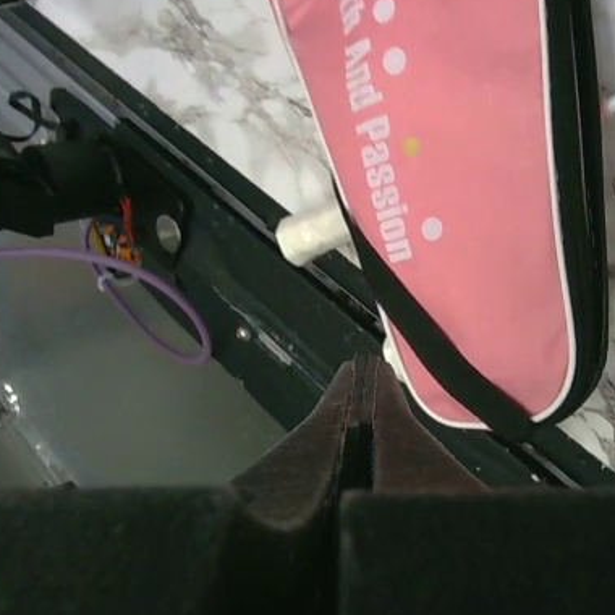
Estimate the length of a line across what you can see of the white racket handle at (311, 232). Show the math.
Physical size ~ 2.5 cm
Edge pixels: (303, 214), (320, 254)
Size in the image = sqrt((320 - 303)**2 + (254 - 214)**2) = 43 px
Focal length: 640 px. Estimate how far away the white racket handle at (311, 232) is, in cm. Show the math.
Depth = focal length * physical size / size in the image = 640 * 2.5 / 43 = 37.2 cm
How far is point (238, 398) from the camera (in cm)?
50.6
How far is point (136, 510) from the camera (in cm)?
3.4
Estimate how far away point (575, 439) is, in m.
0.326
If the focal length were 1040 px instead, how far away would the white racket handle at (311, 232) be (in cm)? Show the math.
Depth = focal length * physical size / size in the image = 1040 * 2.5 / 43 = 60.5 cm
